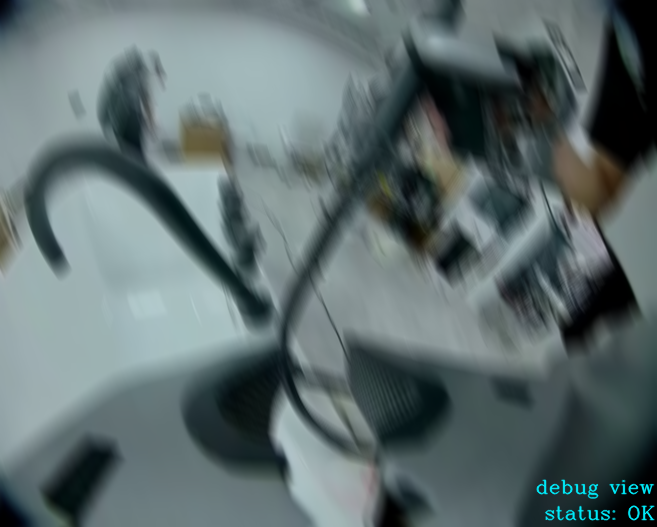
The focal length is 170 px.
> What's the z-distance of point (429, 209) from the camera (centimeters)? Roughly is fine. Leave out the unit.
241
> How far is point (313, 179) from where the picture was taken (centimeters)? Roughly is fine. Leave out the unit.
284
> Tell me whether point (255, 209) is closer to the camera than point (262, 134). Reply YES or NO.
YES
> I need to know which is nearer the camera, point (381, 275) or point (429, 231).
point (381, 275)
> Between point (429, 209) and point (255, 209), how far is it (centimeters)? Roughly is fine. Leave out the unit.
248
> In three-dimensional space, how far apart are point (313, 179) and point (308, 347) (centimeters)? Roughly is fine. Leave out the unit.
277
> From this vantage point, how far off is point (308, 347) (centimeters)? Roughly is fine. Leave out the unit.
87
